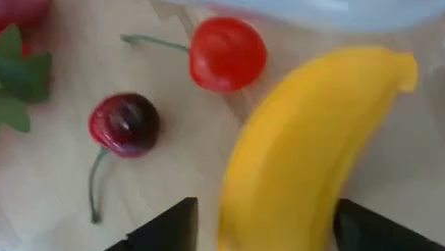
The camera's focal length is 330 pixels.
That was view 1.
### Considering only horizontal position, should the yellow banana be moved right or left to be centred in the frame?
left

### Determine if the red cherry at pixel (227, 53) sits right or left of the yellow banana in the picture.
left

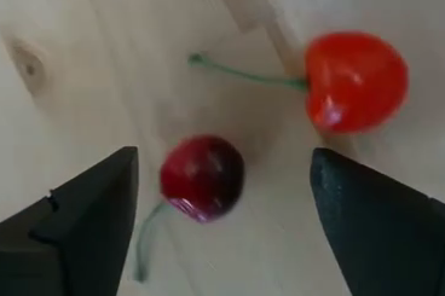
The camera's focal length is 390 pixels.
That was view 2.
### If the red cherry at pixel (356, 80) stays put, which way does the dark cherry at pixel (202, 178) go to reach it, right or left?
right

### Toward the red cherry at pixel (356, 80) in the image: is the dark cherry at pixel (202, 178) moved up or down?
up

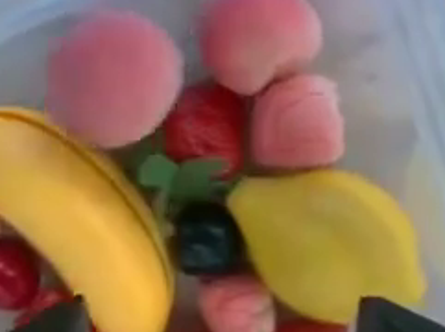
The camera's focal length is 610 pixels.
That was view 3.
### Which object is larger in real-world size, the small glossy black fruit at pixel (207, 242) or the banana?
banana

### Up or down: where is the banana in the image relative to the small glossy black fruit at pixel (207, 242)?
up

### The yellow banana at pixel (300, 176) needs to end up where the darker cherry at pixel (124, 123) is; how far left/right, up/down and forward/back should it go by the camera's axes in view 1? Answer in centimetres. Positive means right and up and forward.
(-5.4, 1.6, 2.1)

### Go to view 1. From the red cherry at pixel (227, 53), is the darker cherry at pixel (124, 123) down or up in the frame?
down

